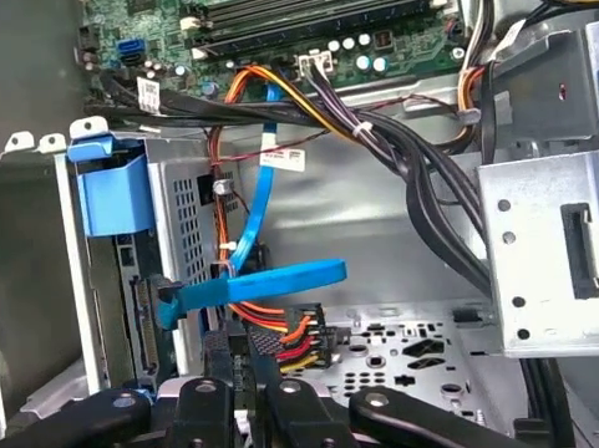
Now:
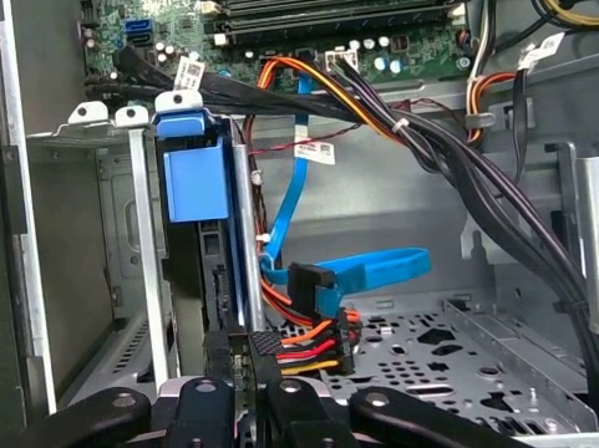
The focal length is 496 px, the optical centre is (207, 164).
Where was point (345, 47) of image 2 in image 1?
[320, 50]
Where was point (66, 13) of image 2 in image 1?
[66, 40]
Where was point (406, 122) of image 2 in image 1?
[368, 125]
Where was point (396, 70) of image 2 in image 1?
[380, 68]
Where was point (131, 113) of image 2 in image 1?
[52, 141]
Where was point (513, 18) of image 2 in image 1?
out of view
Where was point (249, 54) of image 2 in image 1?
[230, 64]
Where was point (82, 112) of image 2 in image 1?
[15, 141]
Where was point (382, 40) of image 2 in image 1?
[362, 38]
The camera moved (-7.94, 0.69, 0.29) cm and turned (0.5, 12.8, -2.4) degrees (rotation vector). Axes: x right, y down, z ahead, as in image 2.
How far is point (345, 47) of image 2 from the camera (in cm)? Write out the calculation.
Same point in image 1: (320, 50)
Lens distortion: small
With the camera's turn undone = (320, 50) rotated by (-0.5, -12.8, 2.4) degrees = (212, 60)
Disparity in x = 212 - 345 = -133 px
Pixels from centre = 212 - 207 = 5 px
Depth = (focal length × move right - pixels from centre × move ahead) / disparity = (496 × (-7.94) - 5 × 0.29) / (-133) = (-3938.24 - 1.45) / (-133) = -3939.69 / (-133) = 29.6 cm
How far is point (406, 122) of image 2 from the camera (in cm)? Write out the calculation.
Same point in image 1: (368, 125)
Lens distortion: small
With the camera's turn undone = (368, 125) rotated by (-0.5, -12.8, 2.4) degrees = (253, 135)
Disparity in x = 253 - 406 = -153 px
Pixels from centre = 253 - 207 = 46 px
Depth = (focal length × move right - pixels from centre × move ahead) / disparity = (496 × (-7.94) - 46 × 0.29) / (-153) = (-3938.24 - 13.34) / (-153) = -3951.58 / (-153) = 25.8 cm
